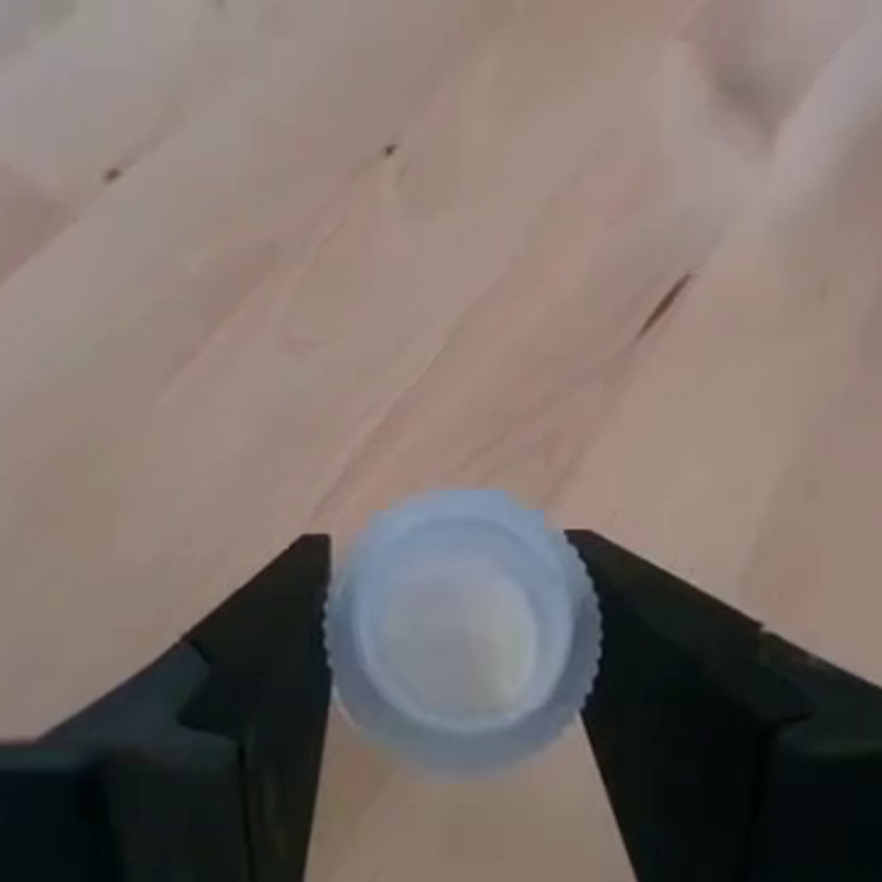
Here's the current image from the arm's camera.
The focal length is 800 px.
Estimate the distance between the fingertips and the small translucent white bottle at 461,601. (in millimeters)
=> Looks like 15 millimeters.
